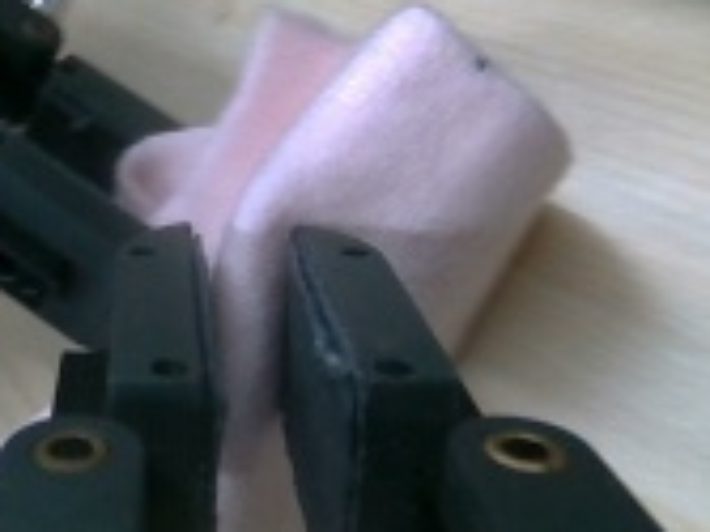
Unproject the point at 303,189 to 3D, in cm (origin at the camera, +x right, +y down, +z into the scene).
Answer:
(-0.6, -0.9, 10.7)

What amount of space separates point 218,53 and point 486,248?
90mm

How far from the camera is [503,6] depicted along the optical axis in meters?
0.16

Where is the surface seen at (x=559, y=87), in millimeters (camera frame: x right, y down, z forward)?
(30, -28, 151)

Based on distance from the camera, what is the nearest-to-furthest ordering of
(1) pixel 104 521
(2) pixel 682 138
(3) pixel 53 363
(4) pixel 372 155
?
(1) pixel 104 521, (4) pixel 372 155, (2) pixel 682 138, (3) pixel 53 363

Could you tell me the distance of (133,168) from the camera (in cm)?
13.5

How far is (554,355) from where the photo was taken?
136 mm

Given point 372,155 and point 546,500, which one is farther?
point 372,155

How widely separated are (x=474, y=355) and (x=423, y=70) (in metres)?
0.05

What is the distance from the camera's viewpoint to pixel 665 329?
0.432 ft

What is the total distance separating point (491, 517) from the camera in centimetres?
6.2

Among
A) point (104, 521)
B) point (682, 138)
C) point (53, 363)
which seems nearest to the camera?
point (104, 521)

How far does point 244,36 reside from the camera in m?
0.18

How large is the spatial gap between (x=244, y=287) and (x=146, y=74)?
4.31 inches

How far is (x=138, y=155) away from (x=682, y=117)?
0.08 metres

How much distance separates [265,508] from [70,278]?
0.05m

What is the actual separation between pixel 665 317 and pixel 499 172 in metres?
0.04

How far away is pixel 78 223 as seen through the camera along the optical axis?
0.13 m

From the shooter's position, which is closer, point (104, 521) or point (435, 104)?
point (104, 521)

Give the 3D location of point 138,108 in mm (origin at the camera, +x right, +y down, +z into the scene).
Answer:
(-37, -27, 156)

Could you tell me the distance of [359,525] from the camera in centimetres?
7.5

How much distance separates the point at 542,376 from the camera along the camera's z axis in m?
0.14

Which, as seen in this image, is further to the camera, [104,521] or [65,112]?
[65,112]
